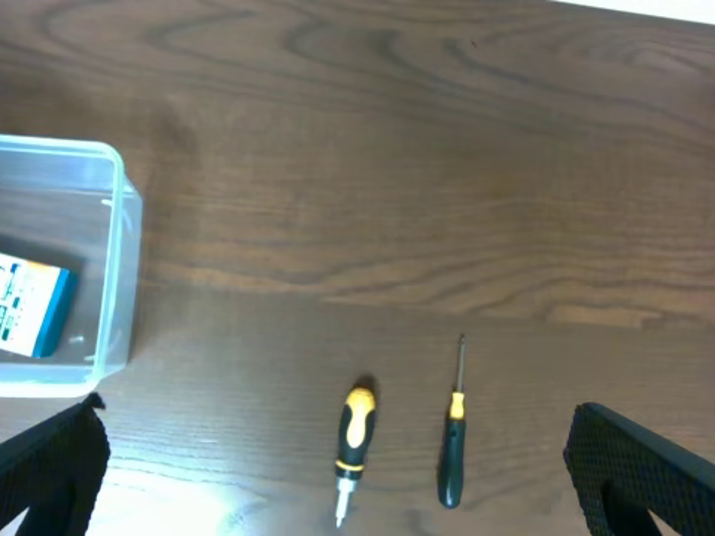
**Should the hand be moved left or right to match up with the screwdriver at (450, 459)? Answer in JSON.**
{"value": "right"}

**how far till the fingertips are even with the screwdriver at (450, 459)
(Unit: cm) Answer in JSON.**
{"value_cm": 24.8}

